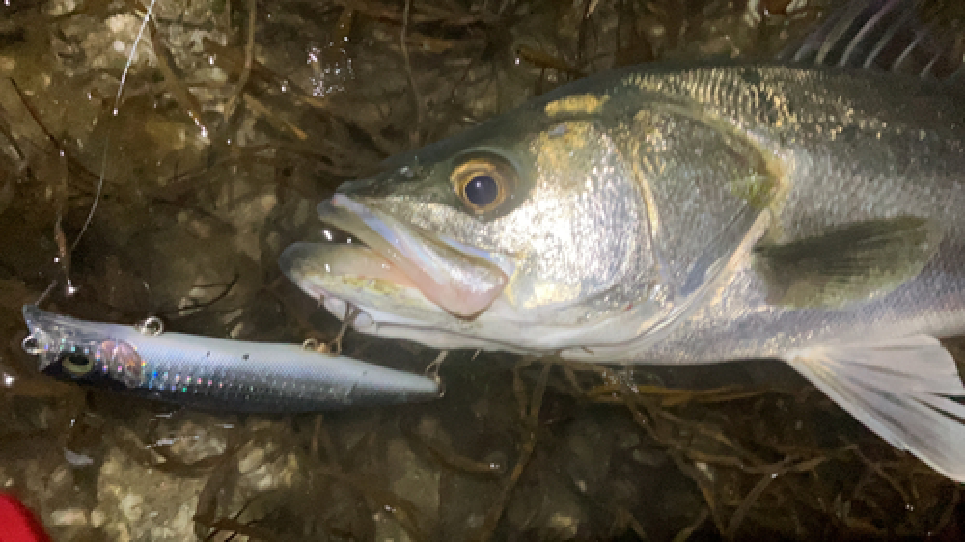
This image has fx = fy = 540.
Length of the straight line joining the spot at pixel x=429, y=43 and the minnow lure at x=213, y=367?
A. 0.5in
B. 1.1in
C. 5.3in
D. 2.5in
C
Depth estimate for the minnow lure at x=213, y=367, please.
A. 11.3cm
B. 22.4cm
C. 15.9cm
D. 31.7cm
C
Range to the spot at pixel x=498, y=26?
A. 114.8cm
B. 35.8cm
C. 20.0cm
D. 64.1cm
C
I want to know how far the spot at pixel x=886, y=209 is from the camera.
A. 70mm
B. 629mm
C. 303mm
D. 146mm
D
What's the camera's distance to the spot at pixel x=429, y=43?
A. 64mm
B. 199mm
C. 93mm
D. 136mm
B
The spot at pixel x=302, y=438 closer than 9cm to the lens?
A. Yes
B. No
B
